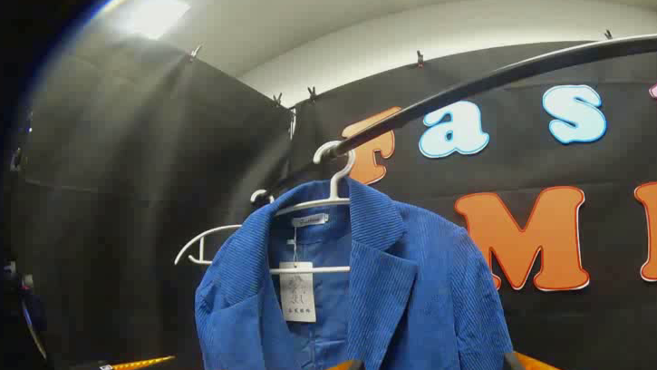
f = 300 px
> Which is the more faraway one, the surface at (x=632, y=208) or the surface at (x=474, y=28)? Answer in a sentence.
Of the surface at (x=632, y=208) and the surface at (x=474, y=28), the one sitting further away is the surface at (x=474, y=28).
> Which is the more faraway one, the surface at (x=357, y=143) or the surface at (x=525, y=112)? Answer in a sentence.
Of the surface at (x=357, y=143) and the surface at (x=525, y=112), the one sitting further away is the surface at (x=525, y=112).
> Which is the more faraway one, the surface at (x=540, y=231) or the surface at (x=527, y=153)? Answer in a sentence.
Of the surface at (x=540, y=231) and the surface at (x=527, y=153), the one sitting further away is the surface at (x=527, y=153).
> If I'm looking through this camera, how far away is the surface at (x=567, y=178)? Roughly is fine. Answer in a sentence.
The estimated depth of the surface at (x=567, y=178) from the camera is 60 centimeters.
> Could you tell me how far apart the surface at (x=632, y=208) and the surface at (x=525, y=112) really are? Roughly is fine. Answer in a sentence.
The actual distance between the surface at (x=632, y=208) and the surface at (x=525, y=112) is close to 48 centimeters.
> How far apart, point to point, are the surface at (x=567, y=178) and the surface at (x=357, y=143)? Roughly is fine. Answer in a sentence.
Taking depth into account, the surface at (x=567, y=178) and the surface at (x=357, y=143) are 64 centimeters apart.
